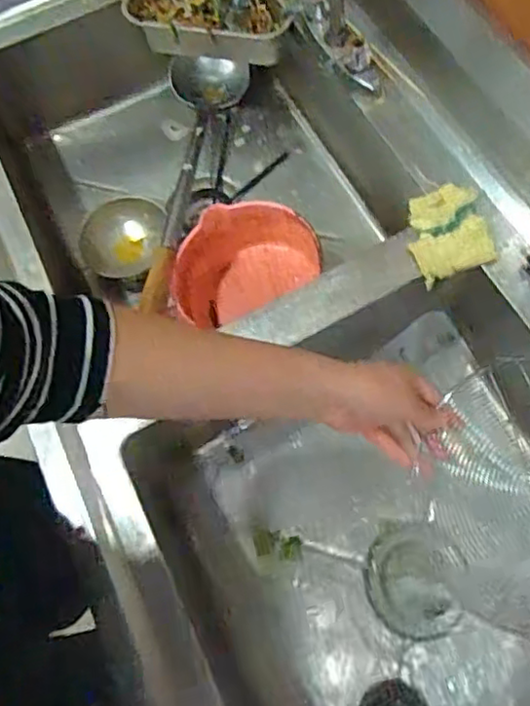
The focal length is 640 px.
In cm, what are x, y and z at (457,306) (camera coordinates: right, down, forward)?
(23.7, -6.1, 77.7)

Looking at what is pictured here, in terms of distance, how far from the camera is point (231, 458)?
78.1cm

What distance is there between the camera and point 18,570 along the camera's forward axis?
22.71 inches

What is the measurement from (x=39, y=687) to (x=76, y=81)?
2.405 ft

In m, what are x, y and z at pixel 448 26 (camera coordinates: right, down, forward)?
(0.209, -0.371, 0.668)

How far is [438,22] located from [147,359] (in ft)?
1.732

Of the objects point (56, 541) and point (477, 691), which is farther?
point (477, 691)

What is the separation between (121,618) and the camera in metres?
0.597

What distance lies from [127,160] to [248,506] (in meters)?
0.527

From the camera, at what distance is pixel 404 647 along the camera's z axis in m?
0.718

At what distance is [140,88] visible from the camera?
0.913 metres

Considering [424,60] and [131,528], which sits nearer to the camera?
[131,528]

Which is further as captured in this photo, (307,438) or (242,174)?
(242,174)

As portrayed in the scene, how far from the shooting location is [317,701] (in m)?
0.714

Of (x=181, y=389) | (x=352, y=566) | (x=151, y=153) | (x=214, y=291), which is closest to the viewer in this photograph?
(x=181, y=389)

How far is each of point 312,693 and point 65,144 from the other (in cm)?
77.1

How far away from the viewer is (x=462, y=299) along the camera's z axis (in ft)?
2.539

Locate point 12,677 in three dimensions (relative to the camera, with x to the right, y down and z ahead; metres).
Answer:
(-0.195, 0.245, 0.554)

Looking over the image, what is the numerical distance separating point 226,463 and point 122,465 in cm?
17.3

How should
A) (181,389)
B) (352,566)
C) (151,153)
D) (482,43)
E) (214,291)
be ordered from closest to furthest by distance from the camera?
(181,389)
(482,43)
(352,566)
(214,291)
(151,153)

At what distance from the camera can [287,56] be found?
0.813 m

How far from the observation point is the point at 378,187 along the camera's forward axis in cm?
95.4

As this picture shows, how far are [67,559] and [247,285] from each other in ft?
1.283
